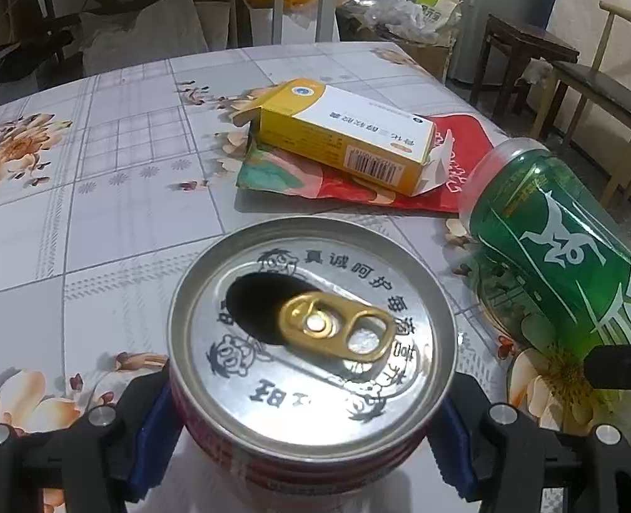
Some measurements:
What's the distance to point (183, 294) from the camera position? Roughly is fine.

87 mm.

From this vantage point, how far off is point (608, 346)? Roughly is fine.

124 mm.

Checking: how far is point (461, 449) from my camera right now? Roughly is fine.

72 mm.

